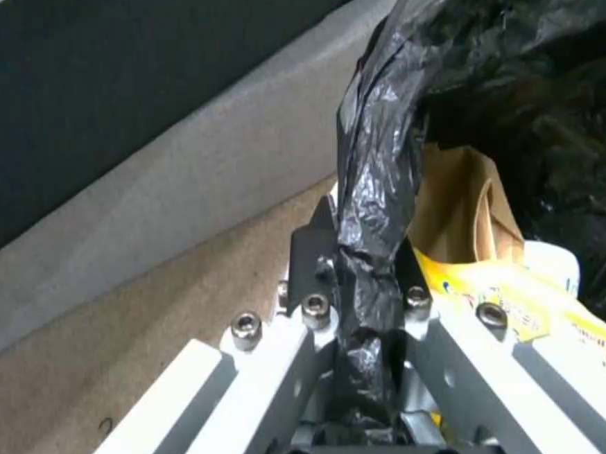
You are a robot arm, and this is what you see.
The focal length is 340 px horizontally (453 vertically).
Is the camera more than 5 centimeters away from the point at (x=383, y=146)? yes
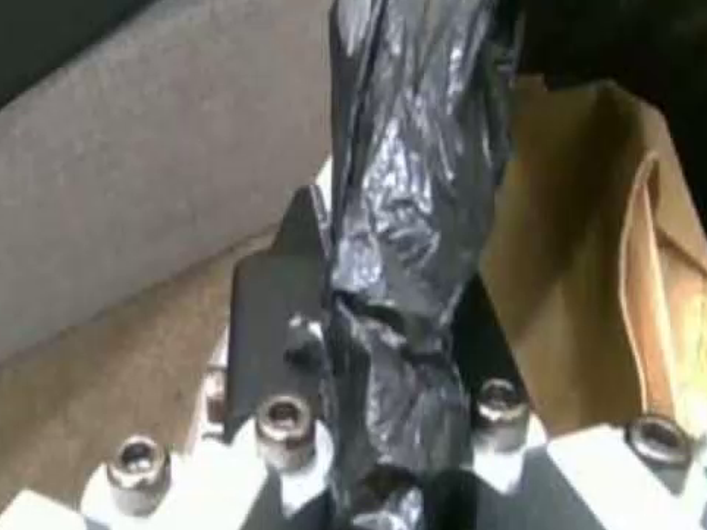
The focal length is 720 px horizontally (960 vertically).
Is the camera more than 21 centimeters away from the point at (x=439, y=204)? no
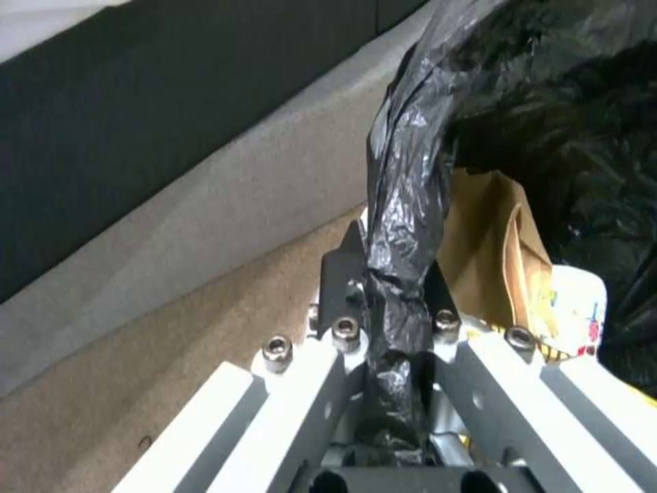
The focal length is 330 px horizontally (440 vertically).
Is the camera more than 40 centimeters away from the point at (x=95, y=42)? no
